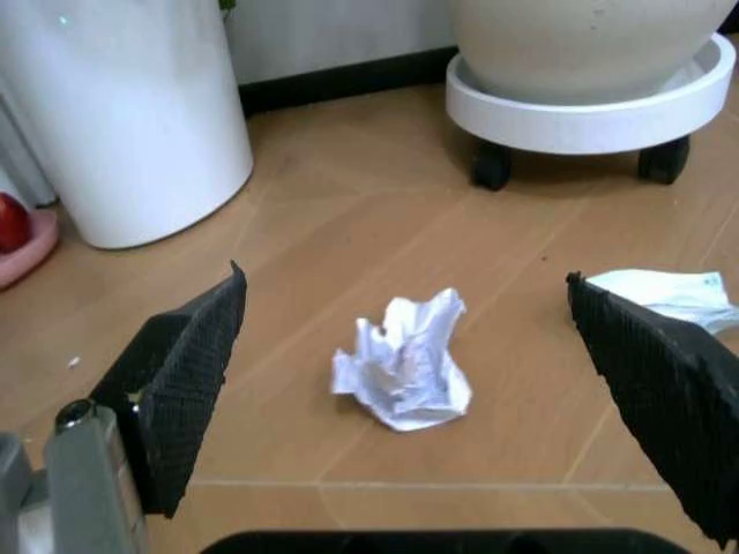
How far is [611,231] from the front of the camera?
1.458 ft

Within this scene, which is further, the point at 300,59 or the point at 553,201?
the point at 300,59

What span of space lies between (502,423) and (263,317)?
0.278 m

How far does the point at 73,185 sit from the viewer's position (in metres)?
0.582

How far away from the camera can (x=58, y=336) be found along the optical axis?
1.614 feet

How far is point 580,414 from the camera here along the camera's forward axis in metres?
0.308

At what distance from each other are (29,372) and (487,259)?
574 mm

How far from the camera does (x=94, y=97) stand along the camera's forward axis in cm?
52.7

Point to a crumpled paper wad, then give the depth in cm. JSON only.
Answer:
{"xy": [403, 361], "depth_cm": 32.6}

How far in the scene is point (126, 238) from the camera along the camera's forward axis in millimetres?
618

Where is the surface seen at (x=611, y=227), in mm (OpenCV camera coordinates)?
(300, -48, 449)

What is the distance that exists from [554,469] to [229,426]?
286mm

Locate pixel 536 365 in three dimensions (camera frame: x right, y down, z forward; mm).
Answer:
(159, 59, 344)

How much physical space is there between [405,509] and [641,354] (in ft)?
0.780

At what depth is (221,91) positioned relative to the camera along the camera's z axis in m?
0.663

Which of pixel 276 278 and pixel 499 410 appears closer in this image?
pixel 499 410

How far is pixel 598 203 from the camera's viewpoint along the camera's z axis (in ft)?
1.585

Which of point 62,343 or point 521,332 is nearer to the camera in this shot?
point 521,332
